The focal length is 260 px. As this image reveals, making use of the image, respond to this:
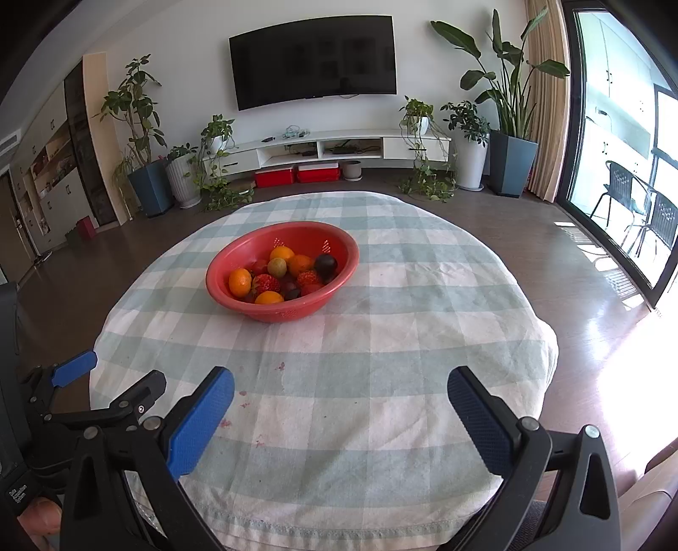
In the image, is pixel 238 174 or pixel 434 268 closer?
pixel 434 268

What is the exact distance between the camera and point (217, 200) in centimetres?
190.8

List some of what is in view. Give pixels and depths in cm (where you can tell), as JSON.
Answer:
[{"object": "red perforated bowl", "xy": [220, 293], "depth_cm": 27.0}, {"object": "checked tablecloth", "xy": [402, 339], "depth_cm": 27.9}, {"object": "greenish round fruit", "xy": [277, 267], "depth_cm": 34.1}, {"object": "white low cabinet", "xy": [322, 148], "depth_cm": 187.4}, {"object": "TV", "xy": [313, 59]}, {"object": "dark plum", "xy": [326, 264], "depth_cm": 32.0}]

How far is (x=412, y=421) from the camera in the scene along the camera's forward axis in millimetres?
210

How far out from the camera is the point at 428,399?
224mm

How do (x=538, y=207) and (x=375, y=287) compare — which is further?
(x=538, y=207)

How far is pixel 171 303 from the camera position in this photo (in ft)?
1.143

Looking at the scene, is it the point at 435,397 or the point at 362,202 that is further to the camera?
the point at 362,202

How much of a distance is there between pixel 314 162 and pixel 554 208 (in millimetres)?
2227

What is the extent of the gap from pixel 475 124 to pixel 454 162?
38.6cm

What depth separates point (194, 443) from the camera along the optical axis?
0.232 ft

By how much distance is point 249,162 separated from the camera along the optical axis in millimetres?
1819

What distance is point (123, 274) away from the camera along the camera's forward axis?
1398 mm

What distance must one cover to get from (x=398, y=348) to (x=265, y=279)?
0.615 feet

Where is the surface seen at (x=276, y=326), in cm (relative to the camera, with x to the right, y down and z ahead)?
(-7.6, 3.9, 30.6)

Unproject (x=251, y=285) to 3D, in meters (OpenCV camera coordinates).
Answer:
(-0.115, -0.012, 0.327)

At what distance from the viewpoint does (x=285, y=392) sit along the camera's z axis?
0.795ft

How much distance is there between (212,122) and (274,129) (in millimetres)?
562
